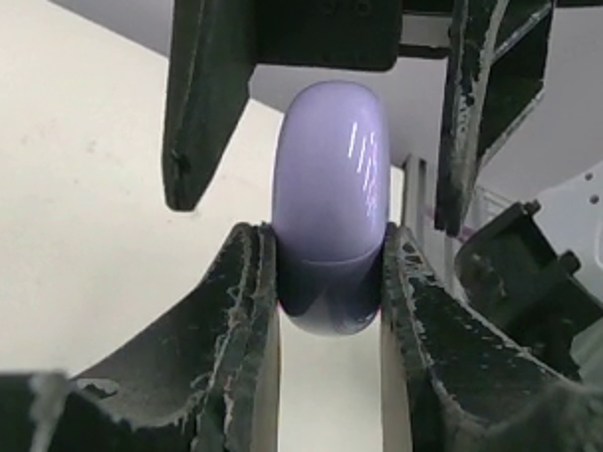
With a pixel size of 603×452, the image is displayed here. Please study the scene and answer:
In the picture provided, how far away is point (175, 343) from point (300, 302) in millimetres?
48

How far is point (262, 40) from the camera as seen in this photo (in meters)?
0.209

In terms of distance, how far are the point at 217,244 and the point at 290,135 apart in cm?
44.0

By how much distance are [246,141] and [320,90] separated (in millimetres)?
548

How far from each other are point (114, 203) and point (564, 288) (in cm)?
30.8

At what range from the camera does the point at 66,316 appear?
18.38 inches

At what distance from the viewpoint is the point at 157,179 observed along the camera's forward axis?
1.954 feet

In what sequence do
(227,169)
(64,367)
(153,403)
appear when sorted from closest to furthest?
(153,403) < (64,367) < (227,169)

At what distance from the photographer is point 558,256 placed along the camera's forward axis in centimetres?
45.8

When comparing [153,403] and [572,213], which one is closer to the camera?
[153,403]

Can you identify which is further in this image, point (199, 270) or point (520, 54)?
point (199, 270)

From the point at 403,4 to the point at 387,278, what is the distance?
108 millimetres

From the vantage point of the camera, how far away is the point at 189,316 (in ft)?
0.324

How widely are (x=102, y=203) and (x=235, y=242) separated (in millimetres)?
439

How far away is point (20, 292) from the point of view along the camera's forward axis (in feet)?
1.525

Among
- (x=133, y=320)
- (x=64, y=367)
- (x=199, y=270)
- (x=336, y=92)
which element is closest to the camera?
(x=336, y=92)

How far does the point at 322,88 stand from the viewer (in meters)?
0.144

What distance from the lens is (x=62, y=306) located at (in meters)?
0.471

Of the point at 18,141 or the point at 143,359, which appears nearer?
the point at 143,359

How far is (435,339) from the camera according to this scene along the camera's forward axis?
3.55 inches

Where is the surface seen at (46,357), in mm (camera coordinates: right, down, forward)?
(-140, 72, 442)

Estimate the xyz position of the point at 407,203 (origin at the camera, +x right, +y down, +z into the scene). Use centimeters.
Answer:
(10.0, -2.2, 73.0)

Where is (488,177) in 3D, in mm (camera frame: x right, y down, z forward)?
(197, -52, 809)
